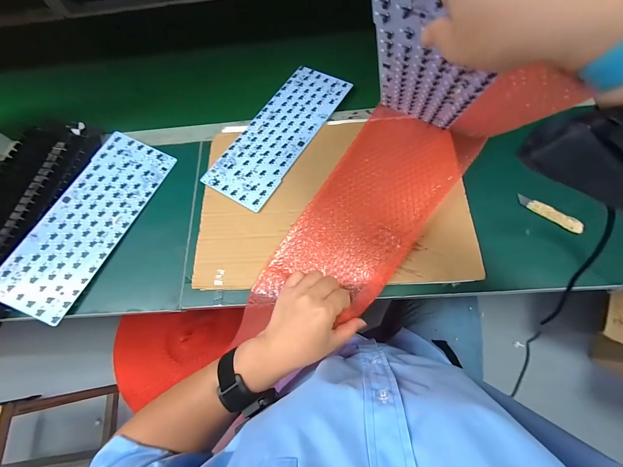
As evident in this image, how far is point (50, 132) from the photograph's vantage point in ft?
1.748

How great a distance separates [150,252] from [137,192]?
11.5 centimetres

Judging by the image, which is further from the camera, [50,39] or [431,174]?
[50,39]

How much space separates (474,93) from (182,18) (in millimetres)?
754

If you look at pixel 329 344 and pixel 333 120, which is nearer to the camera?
pixel 329 344

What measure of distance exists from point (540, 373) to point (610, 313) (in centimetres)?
32.9

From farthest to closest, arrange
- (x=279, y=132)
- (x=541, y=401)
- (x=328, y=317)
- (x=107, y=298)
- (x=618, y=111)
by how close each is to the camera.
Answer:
1. (x=541, y=401)
2. (x=279, y=132)
3. (x=107, y=298)
4. (x=328, y=317)
5. (x=618, y=111)

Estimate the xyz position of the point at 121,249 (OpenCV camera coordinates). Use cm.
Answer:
(-30.3, 2.6, 44.1)

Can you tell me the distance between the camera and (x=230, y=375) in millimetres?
314

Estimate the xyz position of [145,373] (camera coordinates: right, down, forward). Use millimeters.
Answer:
(-513, 434, 854)

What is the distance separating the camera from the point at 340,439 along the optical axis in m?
0.205

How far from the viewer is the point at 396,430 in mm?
207

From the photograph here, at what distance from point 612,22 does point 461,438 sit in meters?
0.250

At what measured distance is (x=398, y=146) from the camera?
1.510 feet

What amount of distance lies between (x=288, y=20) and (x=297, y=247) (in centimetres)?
77.1

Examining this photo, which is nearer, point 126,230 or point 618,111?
point 618,111

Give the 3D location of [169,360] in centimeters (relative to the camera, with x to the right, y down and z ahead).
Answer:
(-44.0, 39.5, 85.6)

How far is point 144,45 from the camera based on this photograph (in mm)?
667

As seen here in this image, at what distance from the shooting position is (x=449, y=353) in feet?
1.473

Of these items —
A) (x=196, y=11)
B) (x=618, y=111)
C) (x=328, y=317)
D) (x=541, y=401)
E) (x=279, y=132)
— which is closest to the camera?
(x=618, y=111)

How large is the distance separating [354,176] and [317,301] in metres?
0.217

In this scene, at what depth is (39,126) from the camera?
1.715 feet

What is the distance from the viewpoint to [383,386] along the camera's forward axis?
25.0 cm
